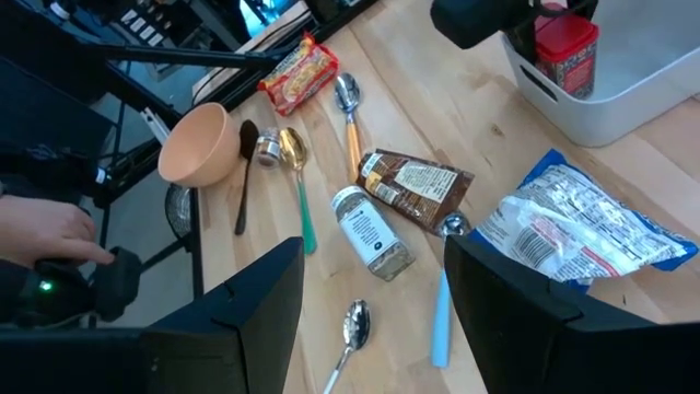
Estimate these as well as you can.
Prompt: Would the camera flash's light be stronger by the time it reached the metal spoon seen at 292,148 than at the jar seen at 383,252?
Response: no

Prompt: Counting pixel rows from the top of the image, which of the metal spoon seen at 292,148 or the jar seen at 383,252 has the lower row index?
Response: the metal spoon

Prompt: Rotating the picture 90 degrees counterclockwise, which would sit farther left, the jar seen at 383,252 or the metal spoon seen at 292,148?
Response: the metal spoon

